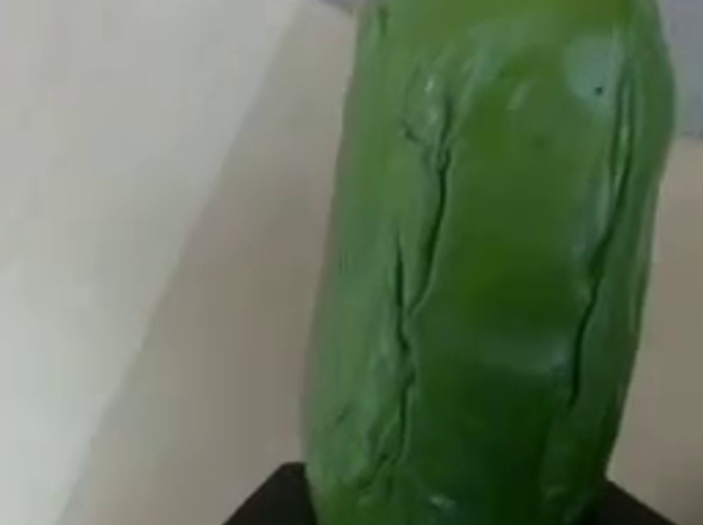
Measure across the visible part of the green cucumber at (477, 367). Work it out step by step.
Actual size ≈ 3.0 cm
Endpoints: (313, 343), (624, 389)
Size in pixels = √((624 - 313)² + (389 - 343)²) = 314 px
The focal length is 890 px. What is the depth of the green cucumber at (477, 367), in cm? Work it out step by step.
Distance from the camera = focal length × actual size / size in pixels = 890 × 3.0 / 314 = 8.5 cm
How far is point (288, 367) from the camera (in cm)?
14.5
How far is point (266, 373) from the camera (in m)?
0.146
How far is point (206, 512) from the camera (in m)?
0.154
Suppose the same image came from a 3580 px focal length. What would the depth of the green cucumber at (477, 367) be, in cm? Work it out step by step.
Distance from the camera = focal length × actual size / size in pixels = 3580 × 3.0 / 314 = 34.2 cm
